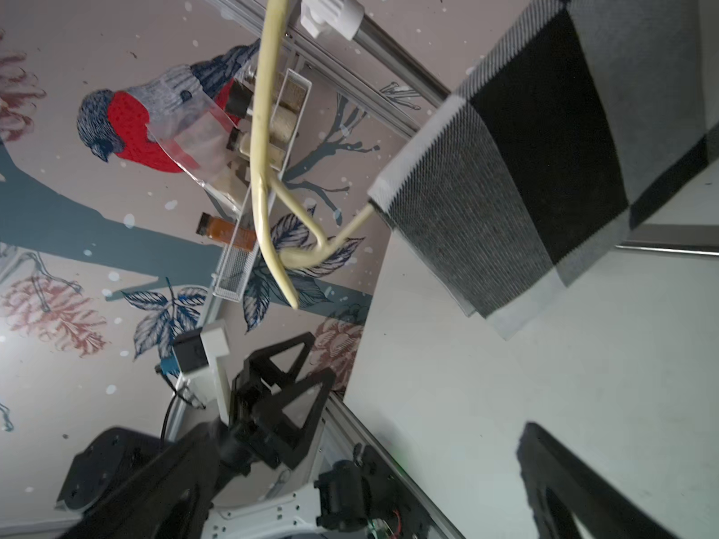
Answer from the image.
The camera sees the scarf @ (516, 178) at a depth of 21.1 centimeters.
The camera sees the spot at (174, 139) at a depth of 53.6 centimeters.
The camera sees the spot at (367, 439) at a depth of 66.7 centimeters.
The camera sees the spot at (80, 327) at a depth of 57.5 centimeters.
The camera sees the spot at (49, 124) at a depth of 52.6 centimeters.
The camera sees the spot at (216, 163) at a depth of 57.7 centimeters.
